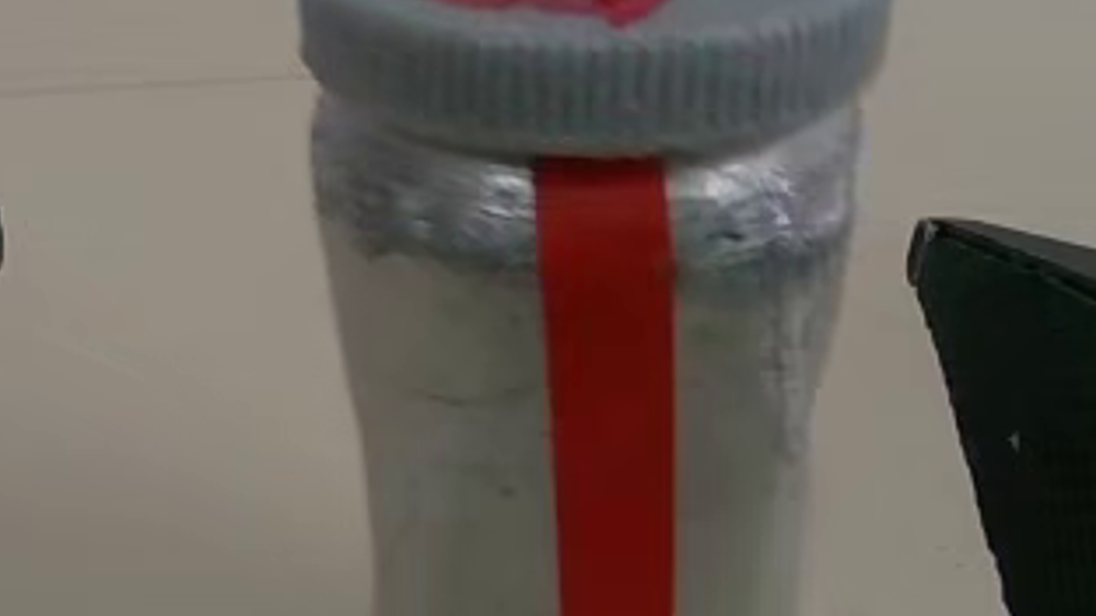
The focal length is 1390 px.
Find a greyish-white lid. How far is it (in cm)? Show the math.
Position in the image: (597, 5)
Edge pixels: (302, 7), (887, 7)
Span in the image = 887 - 302 = 585 px
Physical span ≈ 4.1 cm
Depth = focal length * physical span / span in the image = 1390 * 4.1 / 585 = 9.7 cm
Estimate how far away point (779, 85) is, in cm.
9.1
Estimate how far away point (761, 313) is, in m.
0.10
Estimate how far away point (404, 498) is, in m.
0.11
